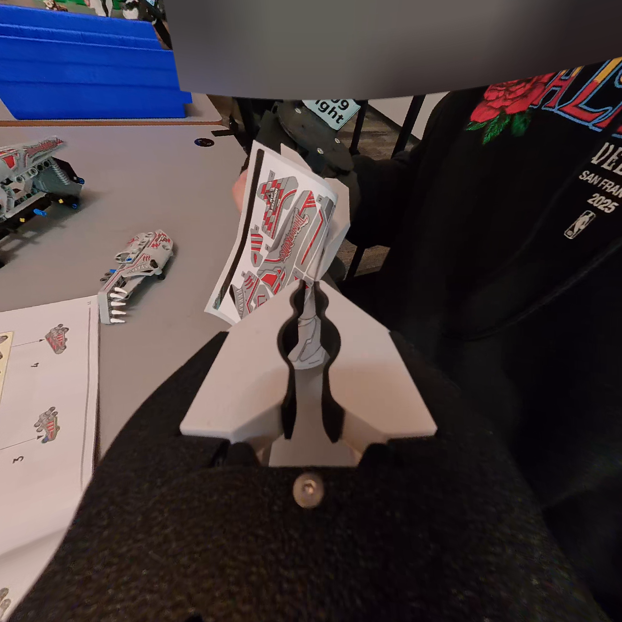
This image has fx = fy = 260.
please estimate depth for point (90, 461)
Report lengths in millimetres. Don't use digits.
Answer: one hundred eighty-one millimetres
what depth is point (146, 74) at
Report lengths in millimetres. Don't use digits.
Answer: four hundred fifty-five millimetres
For this image, determine the depth of point (160, 546). Report lengths in millimetres. Don't use digits.
Answer: forty-three millimetres
